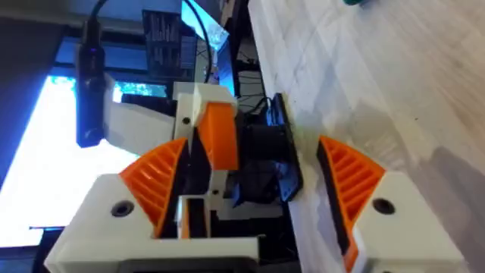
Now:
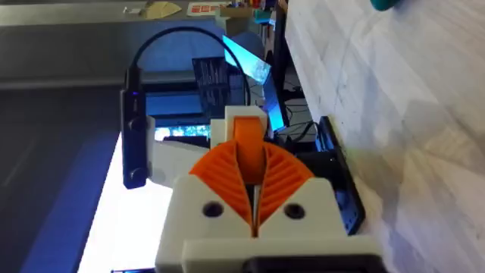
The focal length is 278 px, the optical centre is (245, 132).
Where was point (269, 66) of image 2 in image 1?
[227, 33]
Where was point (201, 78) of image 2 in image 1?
[151, 33]
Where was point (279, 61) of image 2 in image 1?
[236, 29]
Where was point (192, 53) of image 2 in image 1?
[143, 4]
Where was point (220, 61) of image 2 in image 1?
[174, 17]
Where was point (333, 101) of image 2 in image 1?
[289, 80]
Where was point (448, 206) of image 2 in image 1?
hidden
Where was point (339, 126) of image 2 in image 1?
[291, 104]
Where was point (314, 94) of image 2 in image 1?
[271, 70]
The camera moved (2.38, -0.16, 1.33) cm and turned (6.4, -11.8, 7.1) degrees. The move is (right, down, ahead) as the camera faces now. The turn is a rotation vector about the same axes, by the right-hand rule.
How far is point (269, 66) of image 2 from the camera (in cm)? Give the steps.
Same point in image 1: (227, 33)
Lens distortion: small
Corrected for the turn = (227, 33) rotated by (-6.4, 11.8, -7.1) degrees = (274, 66)
Parallax in x = 274 − 269 = 5 px, too small to triangulate
Estimated depth ≈ 115.8 cm
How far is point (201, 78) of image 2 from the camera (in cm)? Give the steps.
Same point in image 1: (151, 33)
Lens distortion: small
Corrected for the turn = (151, 33) rotated by (-6.4, 11.8, -7.1) degrees = (205, 79)
Parallax in x = 205 − 201 = 4 px, too small to triangulate
Estimated depth ≈ 224.9 cm
